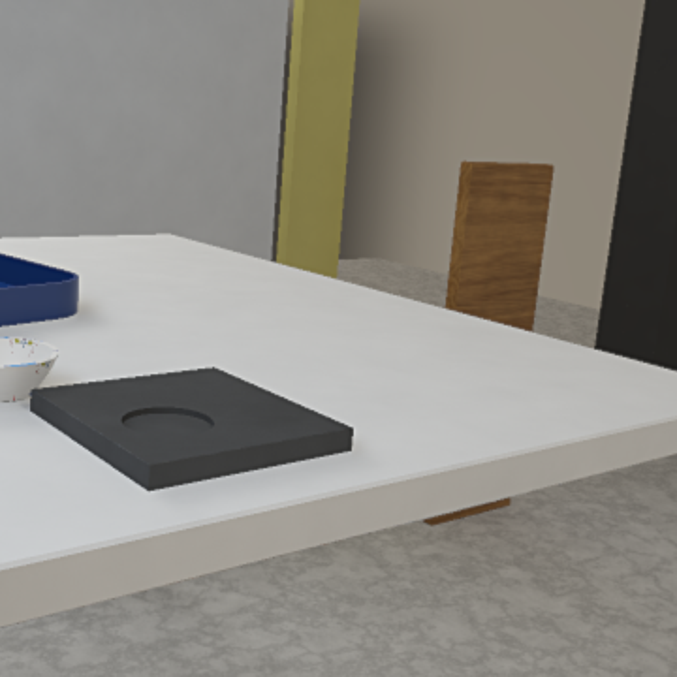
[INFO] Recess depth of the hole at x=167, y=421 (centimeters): 0.4
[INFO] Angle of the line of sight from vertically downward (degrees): 77
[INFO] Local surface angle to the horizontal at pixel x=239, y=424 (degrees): 0
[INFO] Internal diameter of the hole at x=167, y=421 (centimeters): 5.3
